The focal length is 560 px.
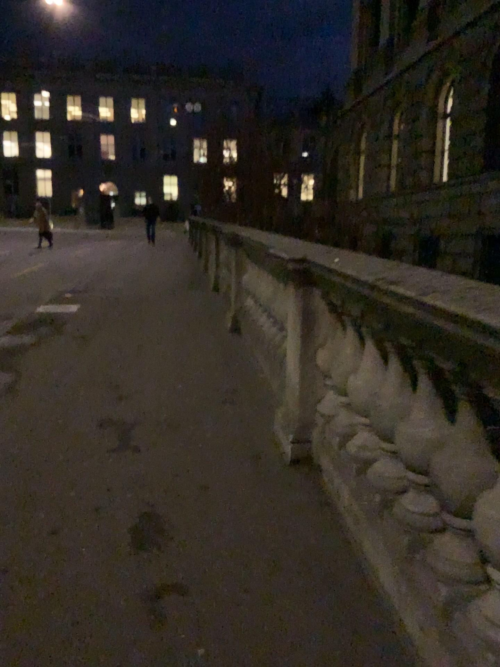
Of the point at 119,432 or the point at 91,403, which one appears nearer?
the point at 119,432

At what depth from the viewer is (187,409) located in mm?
3607

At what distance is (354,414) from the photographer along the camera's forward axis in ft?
8.10

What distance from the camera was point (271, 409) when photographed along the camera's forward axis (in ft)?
11.8

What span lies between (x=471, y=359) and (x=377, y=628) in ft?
3.06

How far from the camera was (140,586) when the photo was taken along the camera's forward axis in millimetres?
1922

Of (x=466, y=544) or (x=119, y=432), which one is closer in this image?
(x=466, y=544)

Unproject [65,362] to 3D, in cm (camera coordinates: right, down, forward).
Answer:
(-152, 30, 463)

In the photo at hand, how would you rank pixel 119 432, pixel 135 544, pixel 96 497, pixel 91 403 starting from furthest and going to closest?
pixel 91 403 > pixel 119 432 > pixel 96 497 > pixel 135 544

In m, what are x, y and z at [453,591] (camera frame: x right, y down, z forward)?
(0.55, 0.71, 1.50)

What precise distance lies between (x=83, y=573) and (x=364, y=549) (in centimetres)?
101

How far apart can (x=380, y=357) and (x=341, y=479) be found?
0.56m

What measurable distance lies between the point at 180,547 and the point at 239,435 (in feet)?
3.63

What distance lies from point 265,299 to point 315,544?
2.88m

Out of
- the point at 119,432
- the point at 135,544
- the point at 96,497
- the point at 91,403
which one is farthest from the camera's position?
the point at 91,403

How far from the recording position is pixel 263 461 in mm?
2855

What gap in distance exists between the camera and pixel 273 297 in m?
4.69

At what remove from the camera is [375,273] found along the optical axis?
6.15 feet

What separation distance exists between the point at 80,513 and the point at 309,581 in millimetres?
1036

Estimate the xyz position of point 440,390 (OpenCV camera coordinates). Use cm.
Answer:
(56, 19, 163)

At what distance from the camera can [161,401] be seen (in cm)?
374

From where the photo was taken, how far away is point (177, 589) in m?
1.90
